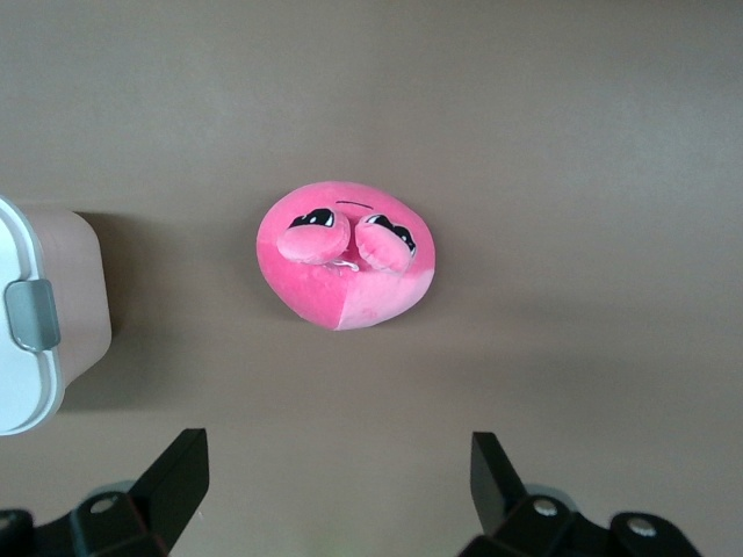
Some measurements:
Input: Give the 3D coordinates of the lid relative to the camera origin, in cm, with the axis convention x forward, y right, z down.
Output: (42.1, -32.4, 10.0)
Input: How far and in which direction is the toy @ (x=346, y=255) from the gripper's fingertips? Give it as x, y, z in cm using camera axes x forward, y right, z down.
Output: (23.6, -1.4, -8.1)
